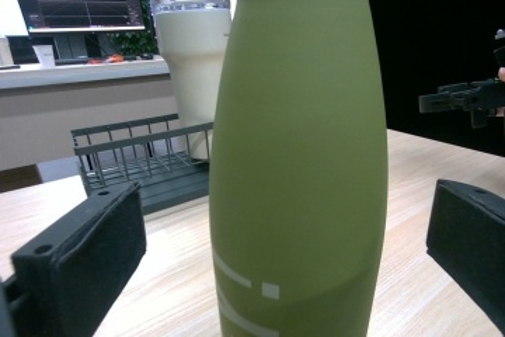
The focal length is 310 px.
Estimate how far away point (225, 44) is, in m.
0.375
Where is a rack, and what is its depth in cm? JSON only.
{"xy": [170, 179], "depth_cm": 42.9}
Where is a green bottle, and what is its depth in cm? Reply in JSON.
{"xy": [300, 167], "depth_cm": 8.4}
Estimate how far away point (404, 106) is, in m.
1.349
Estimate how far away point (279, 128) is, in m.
0.083
